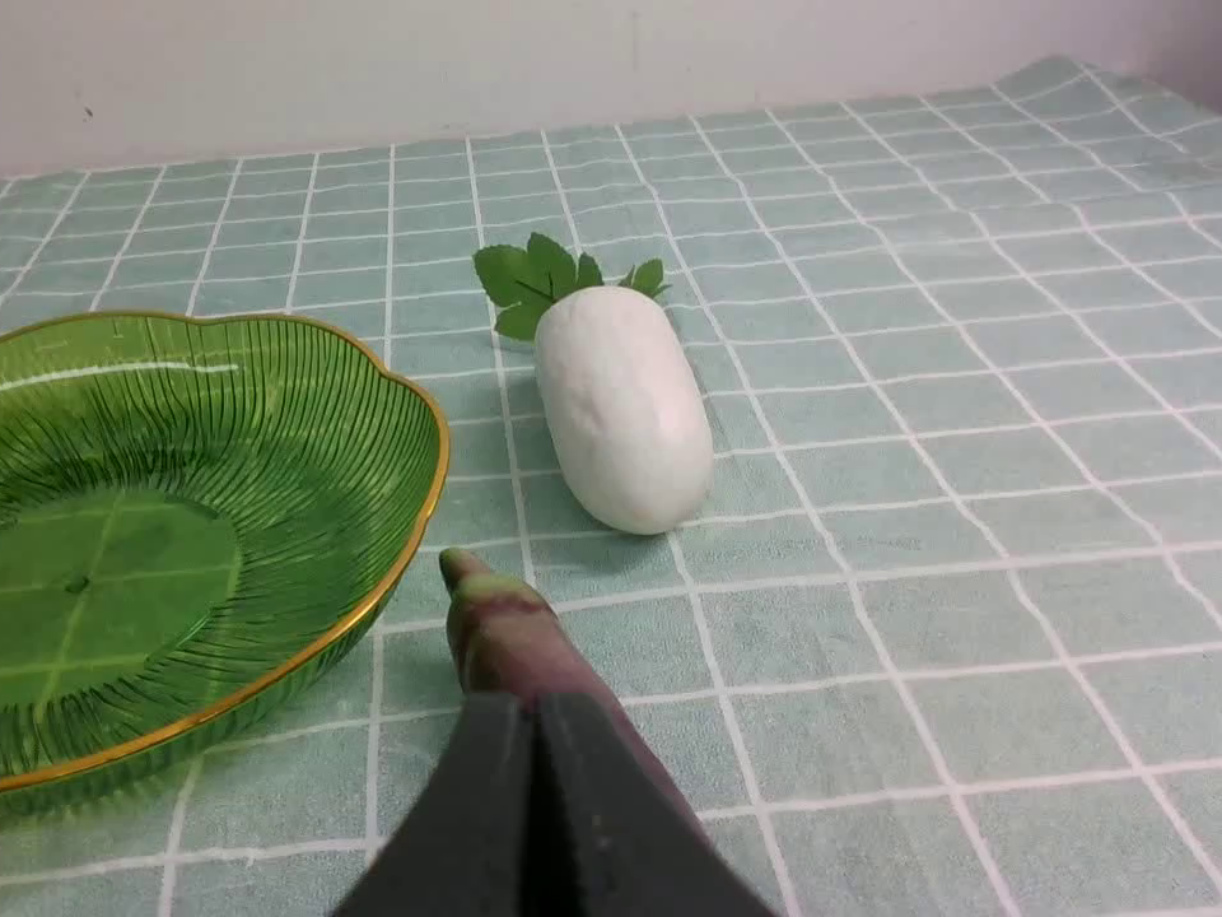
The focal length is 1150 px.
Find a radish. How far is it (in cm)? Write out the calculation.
Location: (625, 409)
Edges: (542, 401), (683, 352)
Size in the image = √((683 - 542)² + (401 - 352)²) = 149 px
Actual size ≈ 4.9 cm
Distance = focal length · actual size / size in the image = 1150 · 4.9 / 149 = 37.8 cm
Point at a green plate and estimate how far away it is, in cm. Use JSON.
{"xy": [31, 562], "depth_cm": 39.0}
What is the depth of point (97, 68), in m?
0.718
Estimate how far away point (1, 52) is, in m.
0.709
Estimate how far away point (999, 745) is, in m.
0.295
